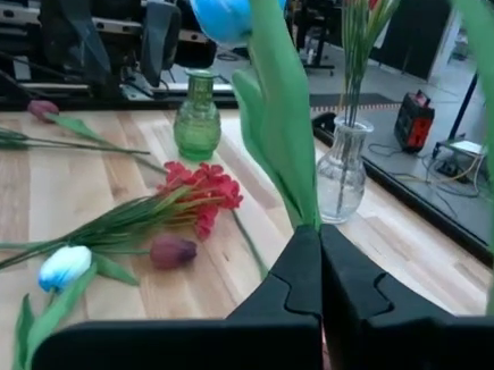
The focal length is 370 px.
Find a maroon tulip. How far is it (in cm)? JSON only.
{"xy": [172, 253], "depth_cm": 36.3}
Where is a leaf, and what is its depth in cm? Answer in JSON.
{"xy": [111, 269], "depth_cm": 35.3}
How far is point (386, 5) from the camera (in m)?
0.418
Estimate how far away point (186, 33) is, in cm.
33.8
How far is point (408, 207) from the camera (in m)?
0.571
